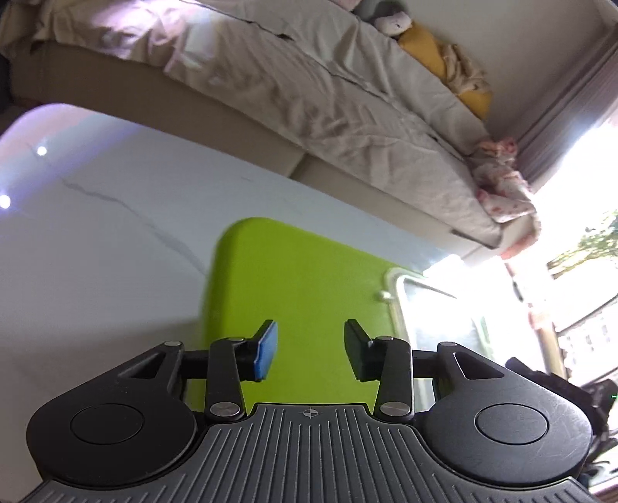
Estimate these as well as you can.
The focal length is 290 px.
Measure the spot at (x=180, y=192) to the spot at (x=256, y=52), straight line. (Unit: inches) Looks like 26.0 inches.
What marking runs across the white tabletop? grey marble-like veins
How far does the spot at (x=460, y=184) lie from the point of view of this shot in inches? The depth is 47.0 inches.
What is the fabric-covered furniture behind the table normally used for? sitting or lounging
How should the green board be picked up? Grip it firmly by an edge and lift it without dragging it across the table.
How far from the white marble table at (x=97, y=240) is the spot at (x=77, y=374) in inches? Around 6.5 inches.
